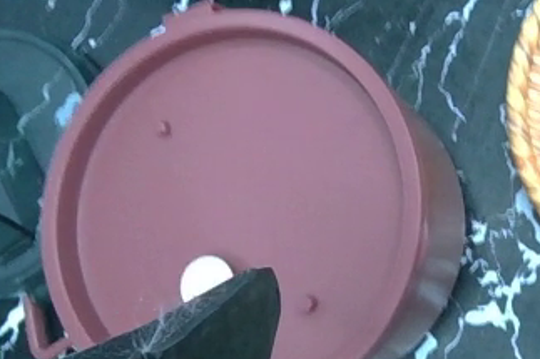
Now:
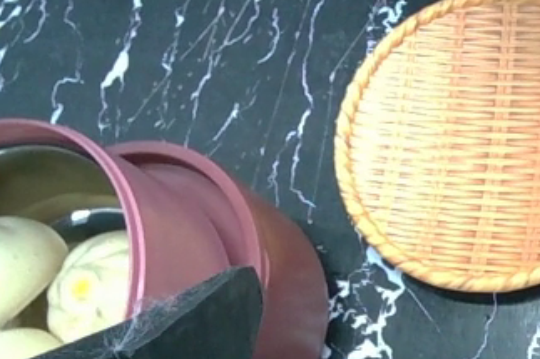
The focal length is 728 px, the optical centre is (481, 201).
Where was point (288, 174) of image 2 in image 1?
[439, 67]
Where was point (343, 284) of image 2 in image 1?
[479, 227]
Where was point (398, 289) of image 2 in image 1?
out of view
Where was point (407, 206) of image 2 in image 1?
out of view
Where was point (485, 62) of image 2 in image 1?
out of view
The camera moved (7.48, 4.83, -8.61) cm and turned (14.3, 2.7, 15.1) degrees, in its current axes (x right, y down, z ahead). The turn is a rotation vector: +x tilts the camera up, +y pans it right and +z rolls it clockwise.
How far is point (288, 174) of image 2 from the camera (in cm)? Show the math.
Same point in image 1: (439, 67)
Lens distortion: small
Without the rotation = (439, 67) rotated by (-14.3, -2.7, -15.1) degrees = (396, 268)
Shift in x = 396 − 288 = 108 px
Pixels from centre = 396 − 481 = -85 px
Depth = (focal length × move right − pixels from centre × move ahead) ÷ shift = (728 × 7.48 − (-85) × (-8.61)) ÷ 108 = (5445.44 − 731.85) ÷ 108 = 4713.59 ÷ 108 = 43.6 cm
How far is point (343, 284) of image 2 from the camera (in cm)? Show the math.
Same point in image 1: (479, 227)
Lens distortion: small
Without the rotation = (479, 227) rotated by (-14.3, -2.7, -15.1) degrees = (476, 417)
Shift in x = 476 − 343 = 133 px
Pixels from centre = 476 − 481 = -5 px
Depth = (focal length × move right − pixels from centre × move ahead) ÷ shift = (728 × 7.48 − (-5) × (-8.61)) ÷ 133 = (5445.44 − 43.05) ÷ 133 = 5402.39 ÷ 133 = 40.6 cm
